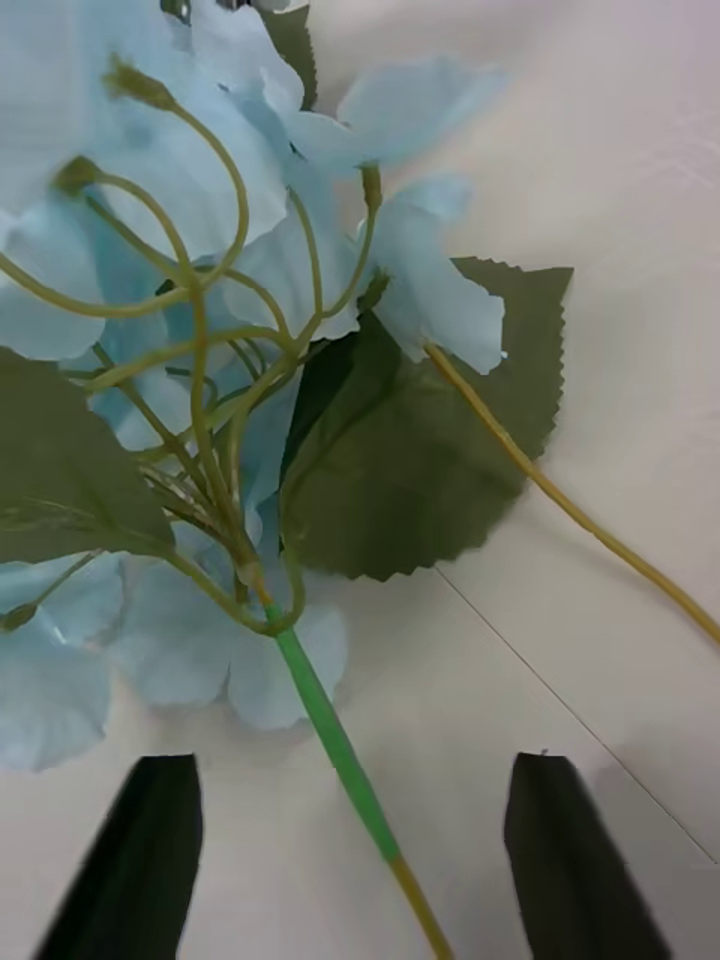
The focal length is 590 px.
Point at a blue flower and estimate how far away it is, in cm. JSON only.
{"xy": [423, 294], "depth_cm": 11.1}
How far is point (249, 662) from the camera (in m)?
0.148
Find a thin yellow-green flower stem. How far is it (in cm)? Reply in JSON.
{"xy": [569, 504], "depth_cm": 14.4}
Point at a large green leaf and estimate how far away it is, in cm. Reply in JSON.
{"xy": [396, 465], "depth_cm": 15.3}
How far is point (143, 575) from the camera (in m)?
0.161
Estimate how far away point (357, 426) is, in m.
0.157
